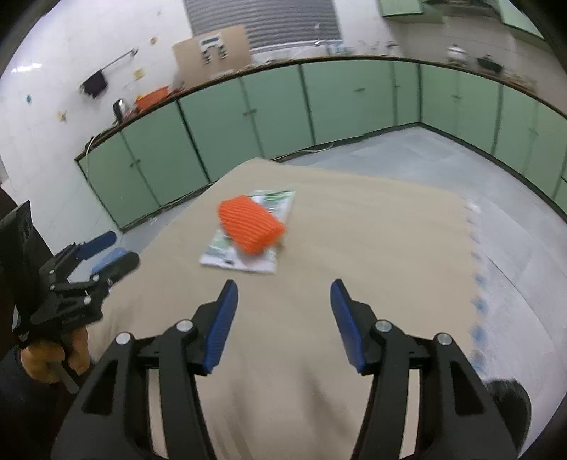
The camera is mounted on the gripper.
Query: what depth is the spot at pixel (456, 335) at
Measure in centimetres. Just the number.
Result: 15.5
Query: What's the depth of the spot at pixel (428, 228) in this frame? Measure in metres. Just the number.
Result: 0.269
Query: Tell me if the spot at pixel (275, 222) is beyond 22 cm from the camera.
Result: yes
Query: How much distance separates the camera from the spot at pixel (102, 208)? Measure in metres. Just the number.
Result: 1.221
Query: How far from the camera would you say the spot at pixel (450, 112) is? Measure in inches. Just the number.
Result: 53.4
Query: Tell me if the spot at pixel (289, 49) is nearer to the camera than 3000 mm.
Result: yes
